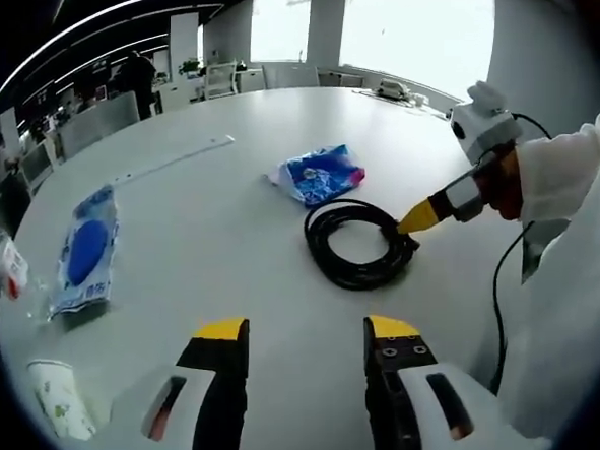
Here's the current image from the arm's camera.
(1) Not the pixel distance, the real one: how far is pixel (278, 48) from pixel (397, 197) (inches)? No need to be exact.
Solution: 151 in
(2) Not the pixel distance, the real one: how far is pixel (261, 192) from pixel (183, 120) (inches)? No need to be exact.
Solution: 20 in
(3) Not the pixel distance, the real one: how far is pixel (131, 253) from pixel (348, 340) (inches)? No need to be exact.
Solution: 10 in
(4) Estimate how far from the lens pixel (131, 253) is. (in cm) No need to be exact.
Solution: 19 cm
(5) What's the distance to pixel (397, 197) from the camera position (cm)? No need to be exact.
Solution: 30 cm
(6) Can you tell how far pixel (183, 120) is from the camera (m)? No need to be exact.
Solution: 0.56 m
